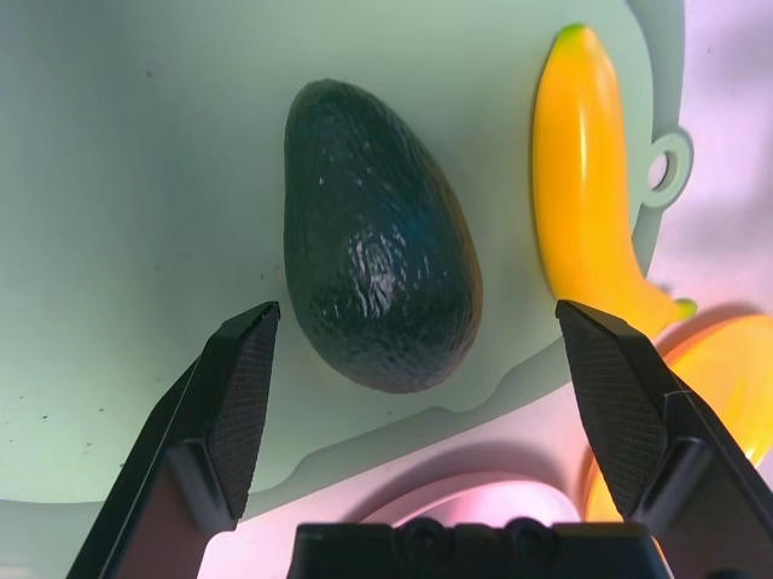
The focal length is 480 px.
physical length of the avocado: 8.8 cm
the avocado span across: 5.6 cm
the avocado camera distance: 12.8 cm
